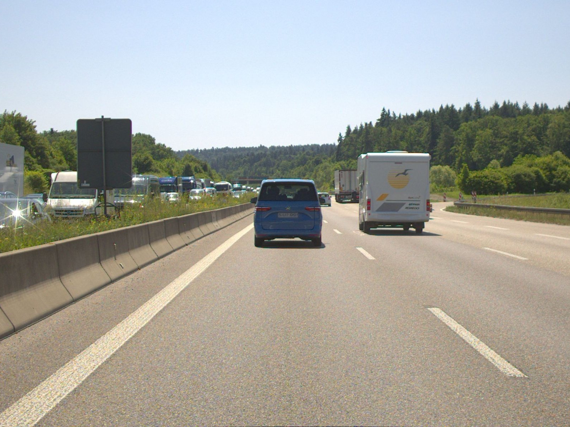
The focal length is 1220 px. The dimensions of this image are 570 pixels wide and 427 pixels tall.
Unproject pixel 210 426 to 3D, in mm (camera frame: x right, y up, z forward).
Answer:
(-475, -1346, 7765)

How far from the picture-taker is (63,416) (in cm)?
796

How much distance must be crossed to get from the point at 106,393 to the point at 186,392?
0.59m

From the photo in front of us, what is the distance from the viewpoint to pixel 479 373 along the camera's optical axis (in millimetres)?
9911

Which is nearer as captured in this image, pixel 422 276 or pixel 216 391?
pixel 216 391

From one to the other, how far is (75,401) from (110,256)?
11.4 metres

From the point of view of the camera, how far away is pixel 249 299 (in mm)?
16362

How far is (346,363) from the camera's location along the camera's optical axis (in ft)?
34.2

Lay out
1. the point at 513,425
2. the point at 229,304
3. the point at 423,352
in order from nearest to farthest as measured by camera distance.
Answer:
the point at 513,425
the point at 423,352
the point at 229,304

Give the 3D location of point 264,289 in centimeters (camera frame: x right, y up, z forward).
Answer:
(-31, -112, 1806)

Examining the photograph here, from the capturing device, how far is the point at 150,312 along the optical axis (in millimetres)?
14670

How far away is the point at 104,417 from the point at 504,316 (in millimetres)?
7542

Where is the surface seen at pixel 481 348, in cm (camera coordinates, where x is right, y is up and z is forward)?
(185, -127, 1147)

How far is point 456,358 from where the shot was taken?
1082 cm

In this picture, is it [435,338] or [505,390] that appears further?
[435,338]

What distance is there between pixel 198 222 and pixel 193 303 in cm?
2089

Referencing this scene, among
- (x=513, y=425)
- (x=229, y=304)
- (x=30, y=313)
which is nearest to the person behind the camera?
(x=513, y=425)

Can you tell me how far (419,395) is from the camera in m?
8.90

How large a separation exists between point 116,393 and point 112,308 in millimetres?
6333

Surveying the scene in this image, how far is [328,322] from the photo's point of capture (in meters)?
13.7

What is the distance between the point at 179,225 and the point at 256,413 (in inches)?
906

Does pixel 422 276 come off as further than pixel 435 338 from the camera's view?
Yes

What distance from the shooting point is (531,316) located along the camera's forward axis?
14.5m
